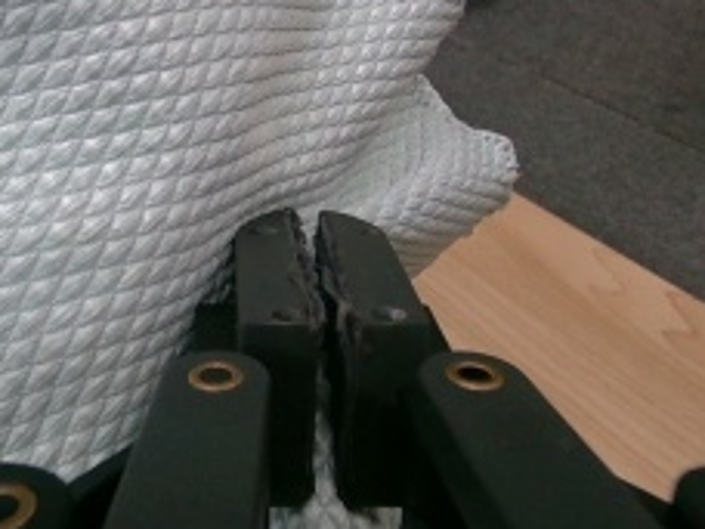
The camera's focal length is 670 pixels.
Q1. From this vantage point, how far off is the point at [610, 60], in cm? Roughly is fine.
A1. 135 cm

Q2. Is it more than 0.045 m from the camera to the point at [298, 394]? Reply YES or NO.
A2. YES

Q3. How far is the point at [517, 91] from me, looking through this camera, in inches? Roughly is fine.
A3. 52 in

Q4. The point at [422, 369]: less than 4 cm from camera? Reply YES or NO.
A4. NO

